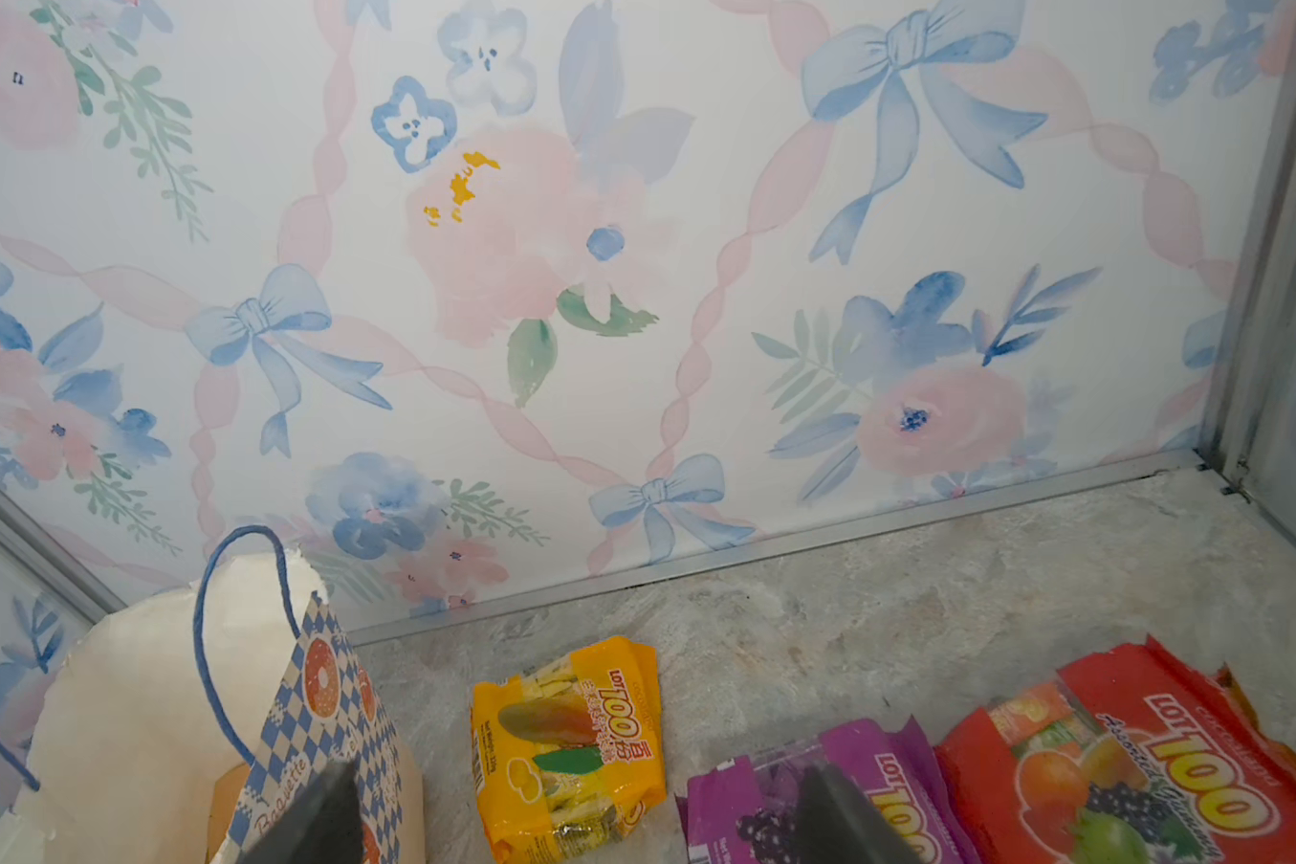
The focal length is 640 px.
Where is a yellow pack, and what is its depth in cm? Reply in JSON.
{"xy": [567, 728], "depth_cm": 53.8}
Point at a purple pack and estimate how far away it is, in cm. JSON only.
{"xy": [739, 800], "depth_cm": 44.3}
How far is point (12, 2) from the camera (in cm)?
45.2
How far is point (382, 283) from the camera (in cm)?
55.8
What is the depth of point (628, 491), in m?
0.671
